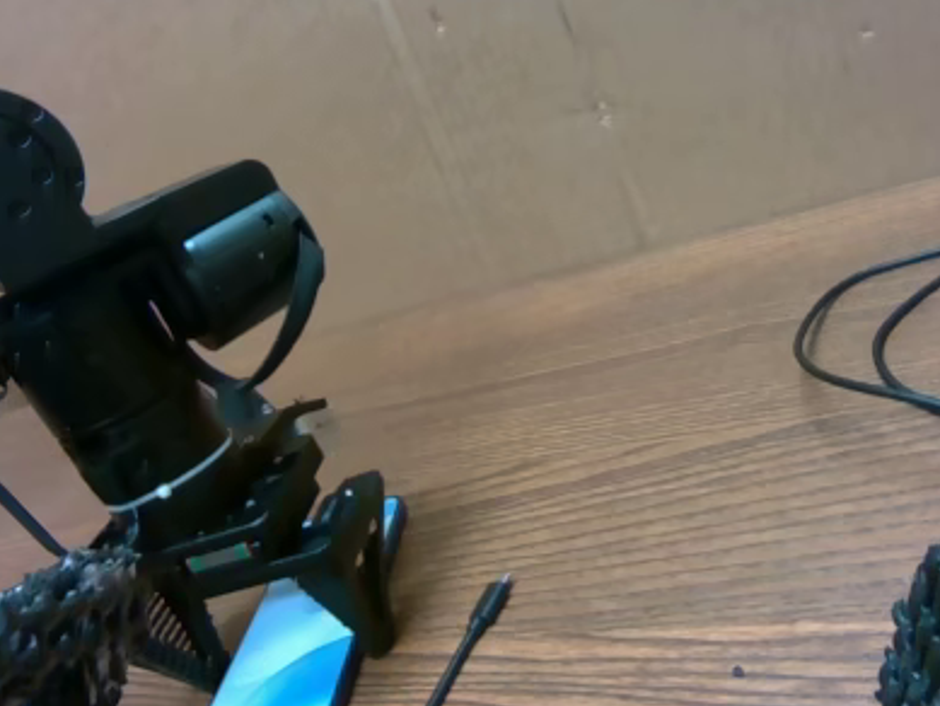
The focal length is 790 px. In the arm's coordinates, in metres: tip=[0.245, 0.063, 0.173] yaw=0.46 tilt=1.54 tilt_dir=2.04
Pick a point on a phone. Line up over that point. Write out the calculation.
Phone: at (283, 695)
Going straight down, the gripper lands: below the picture
Gap right in the picture ≈ -0.184 m
Gap up in the picture ≈ 0.158 m
Picture right, in the arm's axes = (cos(yaw), sin(yaw)) = (cos(0.46), sin(0.46)) = (0.896, 0.444)
Picture up, in the arm's axes = (-sin(yaw), cos(yaw)) = (-0.444, 0.896)
Move = gap right * picture right + gap up * picture up = -0.184 * (0.896, 0.444) + 0.158 * (-0.444, 0.896) = (-0.235, 0.060) m
Target = tip + move = (0.245, 0.063) + (-0.235, 0.060) = (0.010, 0.123) m
Length of the move = sqrt((-0.235)^2 + 0.060^2) = 0.243 m
Already lined up (within 0.02 m)? 0.243 >= 0.02, so no
